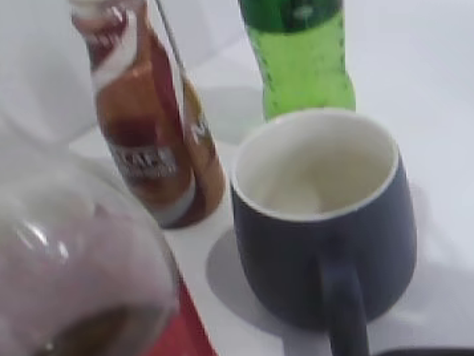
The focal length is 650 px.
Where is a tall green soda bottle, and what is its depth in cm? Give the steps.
Position in the image: (291, 23)
Edges: (247, 30), (343, 19)
Apparent size = √((343 - 247)² + (30 - 19)²) = 97 px
True size ≈ 5.9 cm
Distance from the camera = focal length × true size / apparent size = 650 × 5.9 / 97 = 39.5 cm
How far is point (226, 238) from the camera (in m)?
0.40
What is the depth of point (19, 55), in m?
0.43
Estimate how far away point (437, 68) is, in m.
0.48
